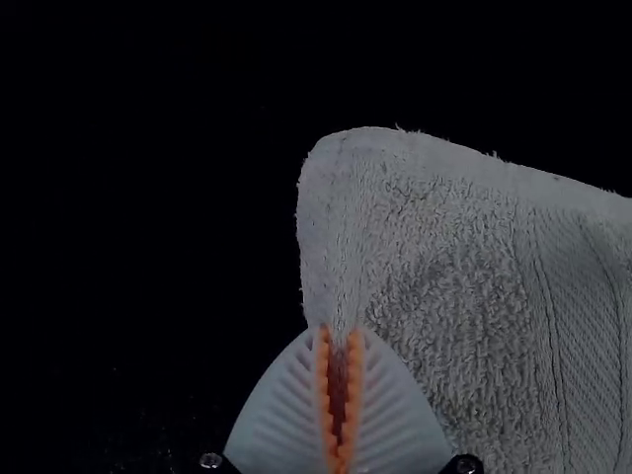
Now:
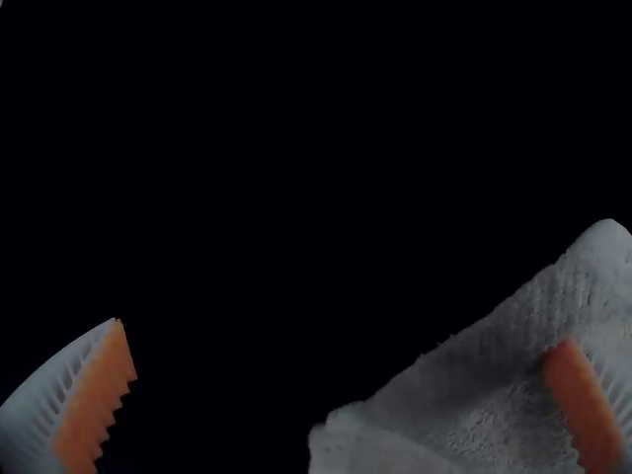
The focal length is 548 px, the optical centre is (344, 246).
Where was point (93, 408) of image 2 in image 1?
on the gripper
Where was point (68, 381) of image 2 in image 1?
on the gripper
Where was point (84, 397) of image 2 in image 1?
on the gripper
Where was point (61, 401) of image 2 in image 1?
on the gripper
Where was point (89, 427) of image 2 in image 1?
on the gripper
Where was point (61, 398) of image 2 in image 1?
on the gripper
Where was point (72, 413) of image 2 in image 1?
on the gripper
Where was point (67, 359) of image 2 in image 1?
on the gripper
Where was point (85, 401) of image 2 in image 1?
on the gripper
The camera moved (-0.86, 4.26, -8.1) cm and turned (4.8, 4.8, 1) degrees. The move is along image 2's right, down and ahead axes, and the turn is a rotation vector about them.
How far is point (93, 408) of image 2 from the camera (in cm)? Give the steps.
Match in image 1: it moves with the camera, so can't triangulate
Depth by eye ≈ 10.3 cm
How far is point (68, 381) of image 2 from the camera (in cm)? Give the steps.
Match in image 1: it moves with the camera, so can't triangulate
Depth by eye ≈ 9.9 cm
